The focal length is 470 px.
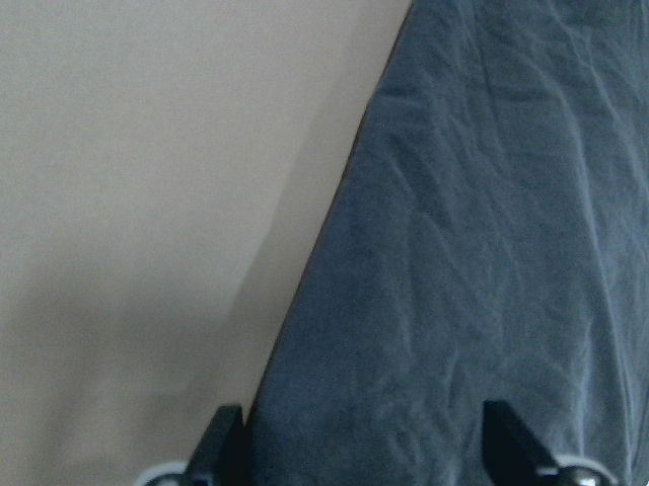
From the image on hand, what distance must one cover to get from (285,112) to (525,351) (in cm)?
17.9

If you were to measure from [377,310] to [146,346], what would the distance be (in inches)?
3.82

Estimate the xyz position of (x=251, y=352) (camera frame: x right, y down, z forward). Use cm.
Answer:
(-2.8, 4.1, 18.1)

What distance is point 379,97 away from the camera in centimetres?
22.7

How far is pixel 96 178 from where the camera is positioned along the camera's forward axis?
15.1 cm

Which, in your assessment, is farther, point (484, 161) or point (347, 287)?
point (484, 161)

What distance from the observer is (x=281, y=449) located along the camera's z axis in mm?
180

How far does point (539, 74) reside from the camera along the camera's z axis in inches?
11.49

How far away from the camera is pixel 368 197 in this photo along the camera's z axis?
211 mm

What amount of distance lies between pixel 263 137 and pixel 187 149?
0.032m

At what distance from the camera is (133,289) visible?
0.512ft

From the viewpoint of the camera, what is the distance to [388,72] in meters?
0.232

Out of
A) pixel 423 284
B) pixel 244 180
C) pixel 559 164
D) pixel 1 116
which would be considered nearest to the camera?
pixel 1 116

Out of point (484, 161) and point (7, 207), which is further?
point (484, 161)

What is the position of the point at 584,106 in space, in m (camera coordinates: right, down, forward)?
(0.173, -0.093, 0.314)

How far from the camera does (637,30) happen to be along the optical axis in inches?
13.88

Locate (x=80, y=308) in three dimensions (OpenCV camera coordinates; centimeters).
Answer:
(-7.6, 1.9, 14.6)

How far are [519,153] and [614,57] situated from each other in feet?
0.446

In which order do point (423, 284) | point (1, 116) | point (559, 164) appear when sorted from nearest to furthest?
point (1, 116)
point (423, 284)
point (559, 164)

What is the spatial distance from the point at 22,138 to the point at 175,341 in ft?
0.260

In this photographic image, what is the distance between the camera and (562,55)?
0.306 meters

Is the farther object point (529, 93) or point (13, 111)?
point (529, 93)

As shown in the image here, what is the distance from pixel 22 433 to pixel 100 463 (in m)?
0.025
